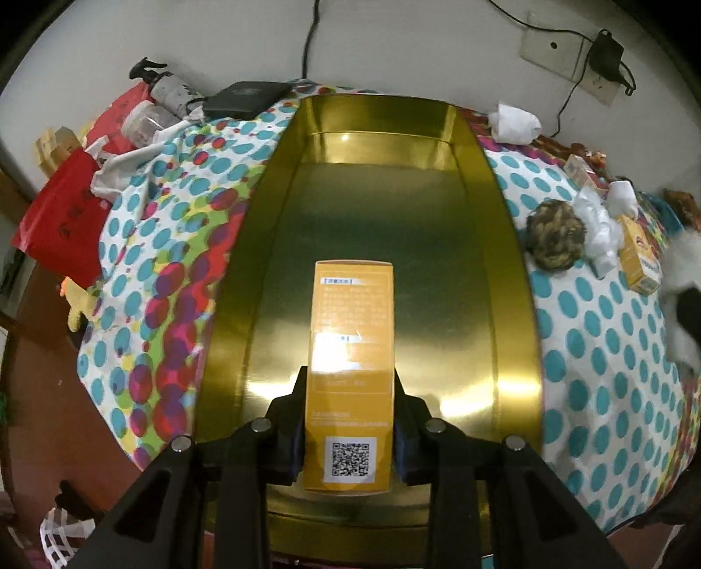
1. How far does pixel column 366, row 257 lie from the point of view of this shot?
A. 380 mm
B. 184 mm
B.
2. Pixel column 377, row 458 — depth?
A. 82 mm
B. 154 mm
A.
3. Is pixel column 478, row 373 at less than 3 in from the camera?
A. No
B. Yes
A.
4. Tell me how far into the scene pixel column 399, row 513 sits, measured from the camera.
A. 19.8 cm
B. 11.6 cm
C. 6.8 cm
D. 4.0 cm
B.
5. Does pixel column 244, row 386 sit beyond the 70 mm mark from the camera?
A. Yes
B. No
A.
